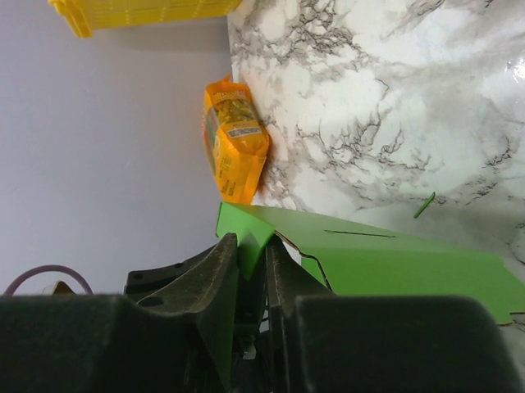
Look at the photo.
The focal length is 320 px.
In this image, the yellow basket located at column 86, row 15 sits on the gripper's left.
In camera coordinates, the yellow basket located at column 86, row 15 has a depth of 16 in.
